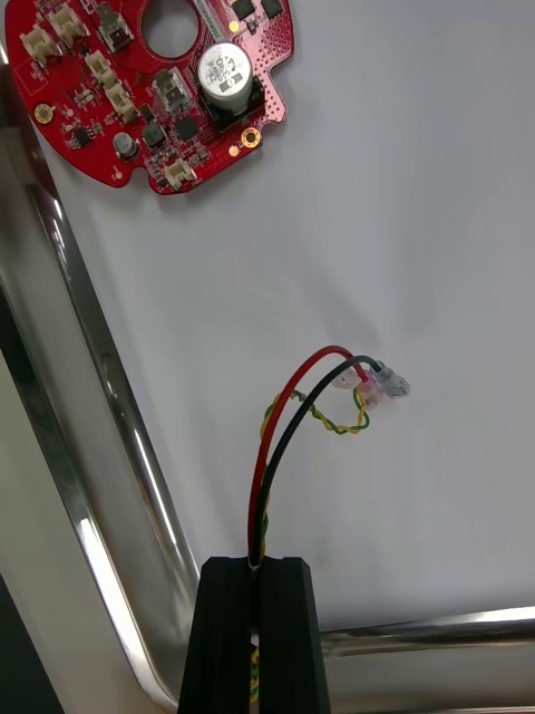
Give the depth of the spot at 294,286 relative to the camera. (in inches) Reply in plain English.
6 in from the camera.
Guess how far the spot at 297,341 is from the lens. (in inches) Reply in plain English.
6 in.
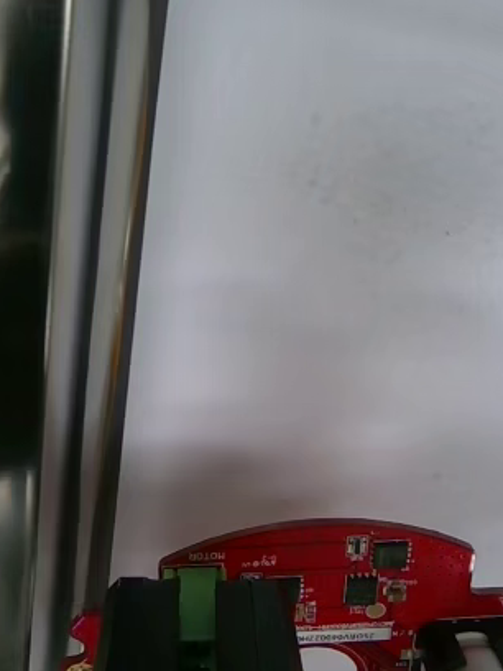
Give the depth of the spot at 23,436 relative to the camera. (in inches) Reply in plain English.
4 in from the camera.
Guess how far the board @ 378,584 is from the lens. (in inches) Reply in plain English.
5 in.
